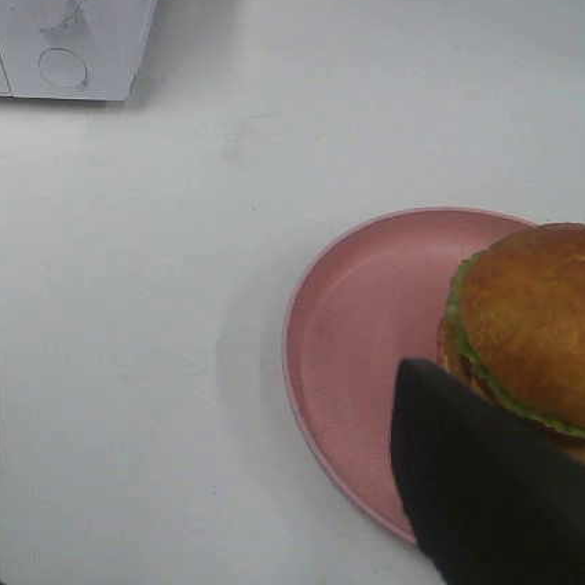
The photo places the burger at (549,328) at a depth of 12 inches.
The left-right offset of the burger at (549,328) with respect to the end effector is 6 inches right.
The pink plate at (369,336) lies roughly 12 inches from the fingertips.
